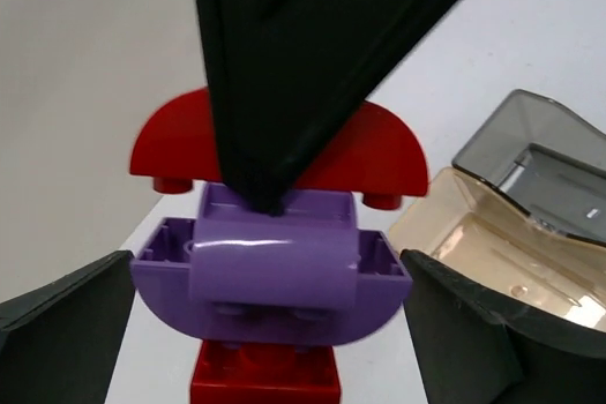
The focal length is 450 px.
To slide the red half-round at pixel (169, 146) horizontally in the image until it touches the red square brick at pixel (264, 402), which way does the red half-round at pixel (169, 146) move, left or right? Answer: right
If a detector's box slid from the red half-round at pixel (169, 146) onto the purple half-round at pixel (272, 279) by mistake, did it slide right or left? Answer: right
